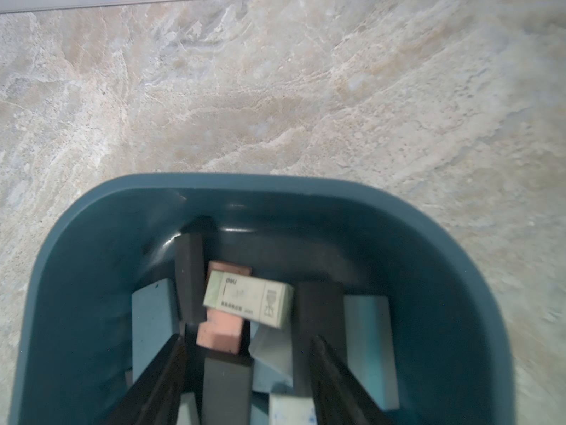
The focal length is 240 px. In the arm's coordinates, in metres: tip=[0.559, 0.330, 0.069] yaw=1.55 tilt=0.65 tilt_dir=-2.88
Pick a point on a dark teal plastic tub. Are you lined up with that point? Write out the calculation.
Dark teal plastic tub: pixel (307, 229)
Going straight down, the gripper lands at: (258, 332)
Error right in the picture ≈ 0.025 m
Error up in the picture ≈ 0.048 m
Picture right, in the arm's axes = (cos(yaw), sin(yaw)) = (cos(1.55), sin(1.55)) = (0.021, 1.000)
Picture up, in the arm's axes = (-sin(yaw), cos(yaw)) = (-1.000, 0.021)
Move = error right * picture right + error up * picture up = 0.025 * (0.021, 1.000) + 0.048 * (-1.000, 0.021) = (-0.047, 0.026) m
New position = tip + move = (0.559, 0.330) + (-0.047, 0.026) = (0.512, 0.356) m
Distance to move = sqrt((-0.047)^2 + 0.026^2) = 0.054 m
Lined up (within 0.02 m)? 0.054 >= 0.02, so no
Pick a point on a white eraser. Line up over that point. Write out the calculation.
White eraser: pixel (255, 298)
Going straight down, the gripper lands at: (258, 332)
Error right in the picture ≈ 0.001 m
Error up in the picture ≈ 0.016 m
Picture right, in the arm's axes = (cos(yaw), sin(yaw)) = (cos(1.55), sin(1.55)) = (0.021, 1.000)
Picture up, in the arm's axes = (-sin(yaw), cos(yaw)) = (-1.000, 0.021)
Move = error right * picture right + error up * picture up = 0.001 * (0.021, 1.000) + 0.016 * (-1.000, 0.021) = (-0.016, 0.001) m
New position = tip + move = (0.559, 0.330) + (-0.016, 0.001) = (0.543, 0.331) m
Distance to move = sqrt((-0.016)^2 + 0.001^2) = 0.016 m
Already lined up (within 0.02 m)? 0.016 < 0.02, so yes
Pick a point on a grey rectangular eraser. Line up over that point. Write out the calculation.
Grey rectangular eraser: pixel (189, 261)
Going straight down, the gripper lands at: (258, 332)
Error right in the picture ≈ -0.038 m
Error up in the picture ≈ 0.031 m
Picture right, in the arm's axes = (cos(yaw), sin(yaw)) = (cos(1.55), sin(1.55)) = (0.021, 1.000)
Picture up, in the arm's axes = (-sin(yaw), cos(yaw)) = (-1.000, 0.021)
Move = error right * picture right + error up * picture up = -0.038 * (0.021, 1.000) + 0.031 * (-1.000, 0.021) = (-0.032, -0.037) m
New position = tip + move = (0.559, 0.330) + (-0.032, -0.037) = (0.527, 0.293) m
Distance to move = sqrt((-0.032)^2 + (-0.037)^2) = 0.049 m
Already lined up (within 0.02 m)? 0.049 >= 0.02, so no
